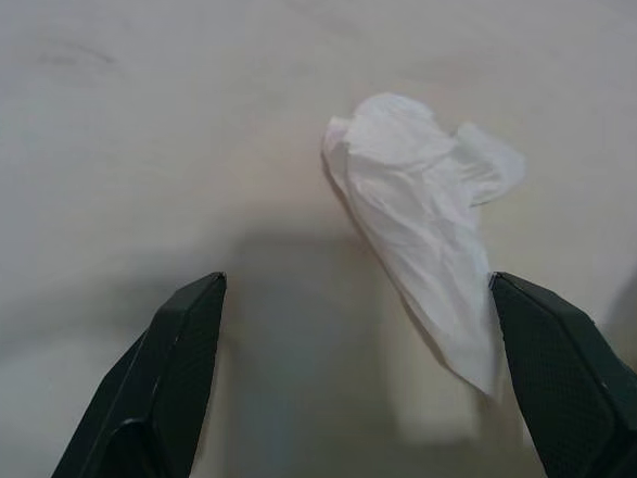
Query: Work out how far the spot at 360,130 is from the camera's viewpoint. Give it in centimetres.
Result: 11.1 cm
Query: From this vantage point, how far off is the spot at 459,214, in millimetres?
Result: 104 mm
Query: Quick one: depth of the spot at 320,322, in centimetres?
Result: 10.6 cm
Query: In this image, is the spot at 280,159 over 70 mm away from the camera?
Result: yes
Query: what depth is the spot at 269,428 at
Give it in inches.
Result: 3.7 in
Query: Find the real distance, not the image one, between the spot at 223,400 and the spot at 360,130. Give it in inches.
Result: 2.8 in
